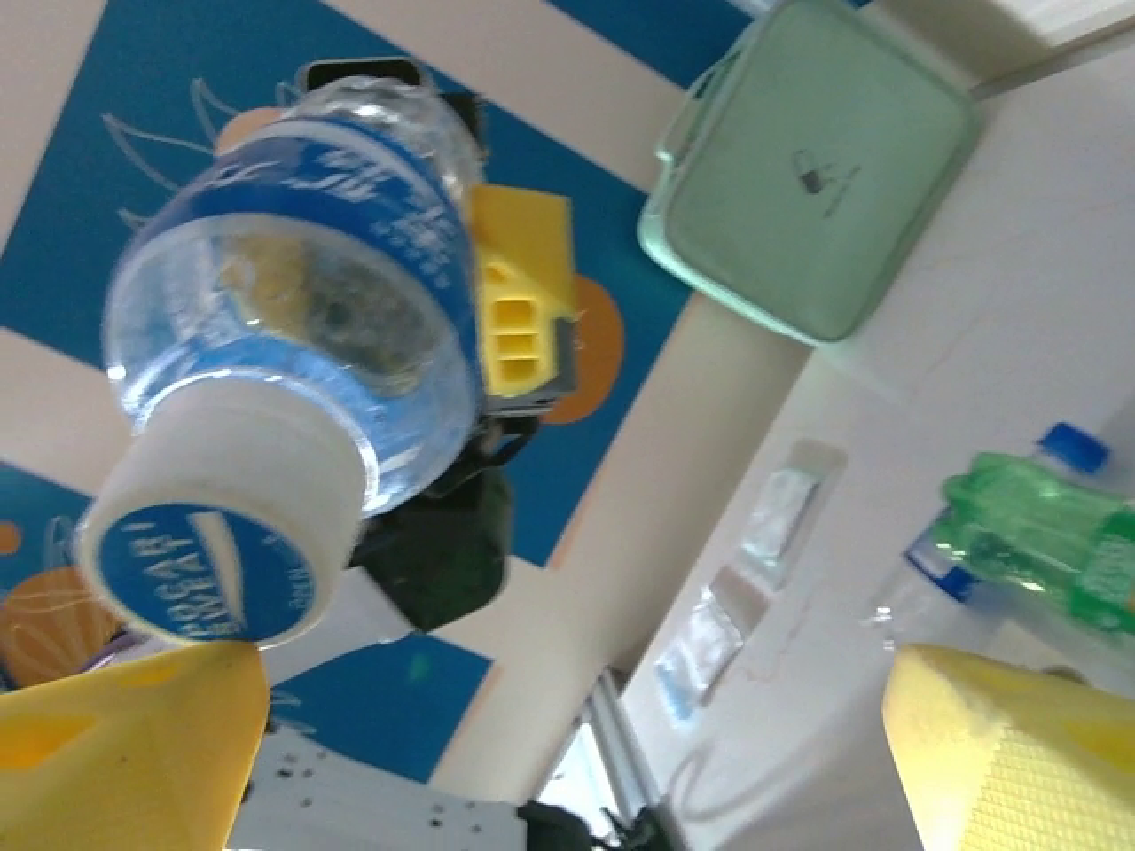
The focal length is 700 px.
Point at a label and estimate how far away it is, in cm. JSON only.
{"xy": [199, 571], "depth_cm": 8.1}
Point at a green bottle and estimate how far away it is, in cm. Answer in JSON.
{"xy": [1025, 527], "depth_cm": 31.4}
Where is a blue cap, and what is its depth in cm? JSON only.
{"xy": [1070, 444], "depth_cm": 36.8}
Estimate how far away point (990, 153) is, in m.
0.602
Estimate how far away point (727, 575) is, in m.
0.678
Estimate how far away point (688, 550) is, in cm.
81.4
